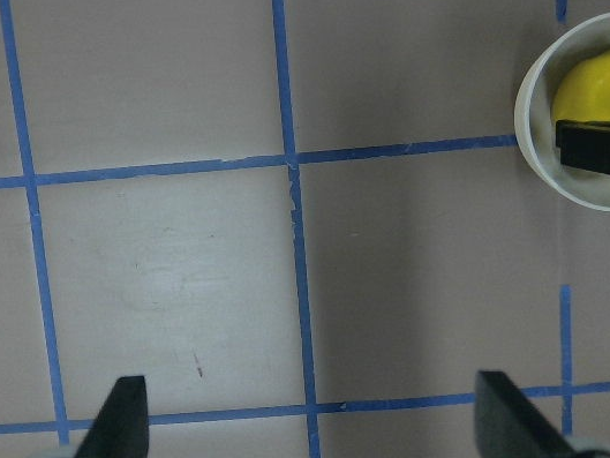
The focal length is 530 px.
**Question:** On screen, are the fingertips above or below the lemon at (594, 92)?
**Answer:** below

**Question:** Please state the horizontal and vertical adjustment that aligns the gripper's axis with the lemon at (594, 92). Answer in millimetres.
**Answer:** right: 241 mm and up: 105 mm

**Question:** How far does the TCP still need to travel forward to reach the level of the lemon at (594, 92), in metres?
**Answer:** about 0.271 m

